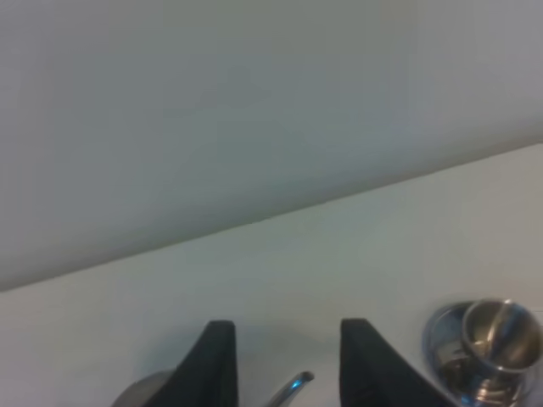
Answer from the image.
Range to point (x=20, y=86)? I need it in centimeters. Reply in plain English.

In this image, the depth of point (x=20, y=86) is roughly 38.0 cm.

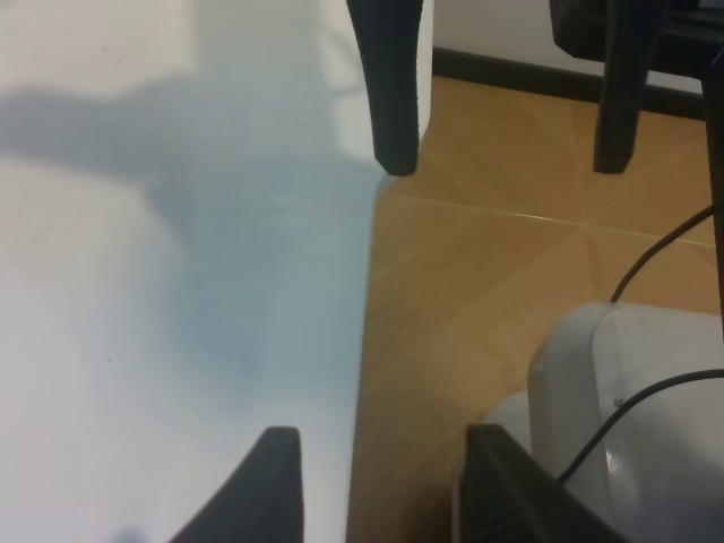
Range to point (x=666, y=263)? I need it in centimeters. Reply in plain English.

In this image, the depth of point (x=666, y=263) is roughly 117.6 cm.

